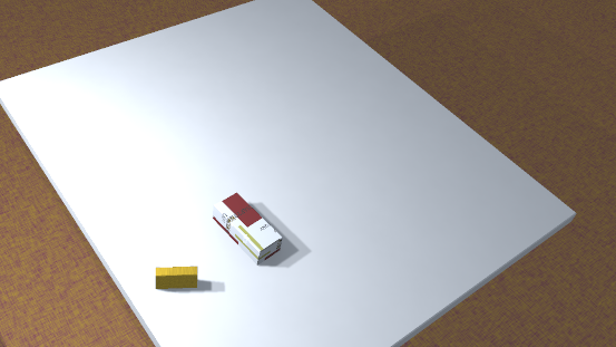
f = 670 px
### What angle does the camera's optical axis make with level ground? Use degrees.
47

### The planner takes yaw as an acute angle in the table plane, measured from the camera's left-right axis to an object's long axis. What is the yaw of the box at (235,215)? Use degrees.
46

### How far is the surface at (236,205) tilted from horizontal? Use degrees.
0

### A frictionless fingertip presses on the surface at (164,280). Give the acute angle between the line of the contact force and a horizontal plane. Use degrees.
2

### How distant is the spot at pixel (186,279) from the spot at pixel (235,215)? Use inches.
6

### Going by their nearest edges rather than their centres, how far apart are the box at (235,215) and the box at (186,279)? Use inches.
4

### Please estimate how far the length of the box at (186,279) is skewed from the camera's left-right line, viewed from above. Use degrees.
9

